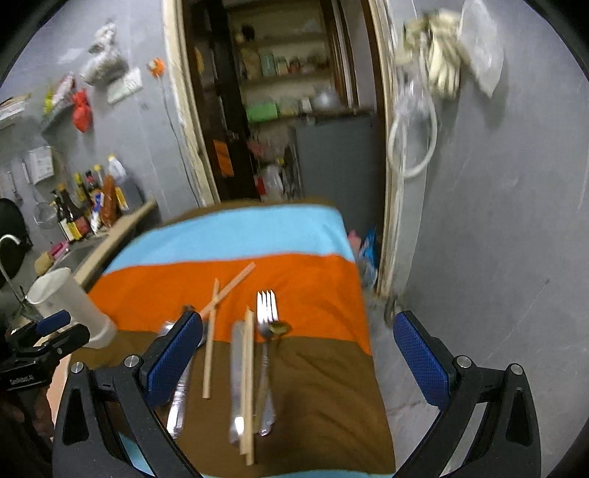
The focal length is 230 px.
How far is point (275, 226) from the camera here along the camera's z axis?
0.43 m

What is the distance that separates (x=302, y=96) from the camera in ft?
5.46

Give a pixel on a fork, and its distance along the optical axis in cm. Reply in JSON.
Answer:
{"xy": [266, 312], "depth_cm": 28.1}

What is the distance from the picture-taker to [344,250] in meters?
0.39

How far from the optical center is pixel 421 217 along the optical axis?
820mm

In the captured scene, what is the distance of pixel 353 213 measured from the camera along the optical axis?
1.26 metres

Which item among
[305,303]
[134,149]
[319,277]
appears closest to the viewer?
[305,303]

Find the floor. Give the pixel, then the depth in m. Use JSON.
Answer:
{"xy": [387, 332], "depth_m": 0.999}

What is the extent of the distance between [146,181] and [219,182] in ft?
1.03

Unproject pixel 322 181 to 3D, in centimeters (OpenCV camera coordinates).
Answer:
(13.4, -34.3, 113.2)

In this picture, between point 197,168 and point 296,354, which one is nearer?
point 296,354

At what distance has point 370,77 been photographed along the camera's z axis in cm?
104.0

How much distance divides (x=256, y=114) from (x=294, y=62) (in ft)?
1.97

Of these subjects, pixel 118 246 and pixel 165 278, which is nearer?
pixel 165 278

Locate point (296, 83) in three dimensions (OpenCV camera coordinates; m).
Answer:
(-0.001, -1.436, 1.590)

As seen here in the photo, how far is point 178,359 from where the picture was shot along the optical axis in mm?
79

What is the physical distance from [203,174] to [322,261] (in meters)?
0.62

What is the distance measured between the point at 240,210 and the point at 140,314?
30.7 centimetres

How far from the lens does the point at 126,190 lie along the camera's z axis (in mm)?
653

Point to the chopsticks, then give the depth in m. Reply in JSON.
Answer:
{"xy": [248, 371], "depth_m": 0.207}
